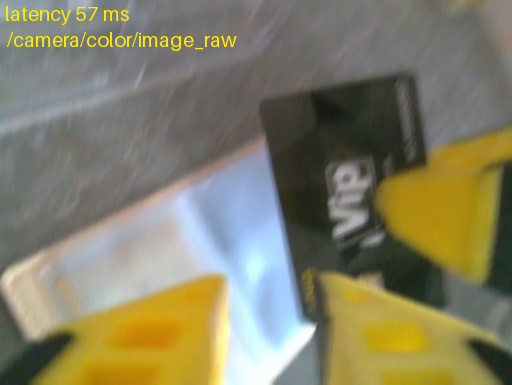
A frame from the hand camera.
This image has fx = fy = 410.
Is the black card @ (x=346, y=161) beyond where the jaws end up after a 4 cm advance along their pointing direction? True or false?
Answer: true
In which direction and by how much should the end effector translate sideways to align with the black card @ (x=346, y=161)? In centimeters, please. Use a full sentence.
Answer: The left/right gap between the gripper fingers and the black card @ (x=346, y=161) measures 2.7 cm to the right.
